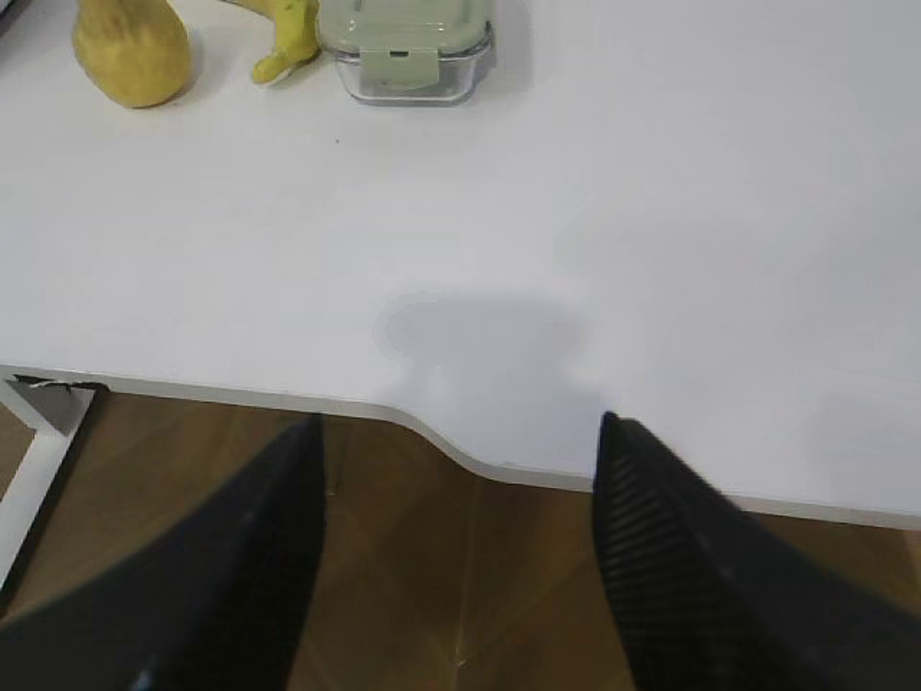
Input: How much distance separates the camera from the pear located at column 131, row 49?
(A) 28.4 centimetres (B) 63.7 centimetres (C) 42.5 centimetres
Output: C
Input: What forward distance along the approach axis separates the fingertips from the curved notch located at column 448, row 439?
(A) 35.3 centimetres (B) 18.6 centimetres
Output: B
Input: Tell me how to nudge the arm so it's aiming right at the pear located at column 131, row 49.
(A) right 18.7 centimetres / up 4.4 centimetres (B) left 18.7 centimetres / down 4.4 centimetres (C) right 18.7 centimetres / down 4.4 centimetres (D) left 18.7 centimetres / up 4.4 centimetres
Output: D
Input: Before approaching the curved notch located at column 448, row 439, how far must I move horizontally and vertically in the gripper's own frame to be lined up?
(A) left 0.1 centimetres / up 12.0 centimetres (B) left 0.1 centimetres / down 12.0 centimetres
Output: B
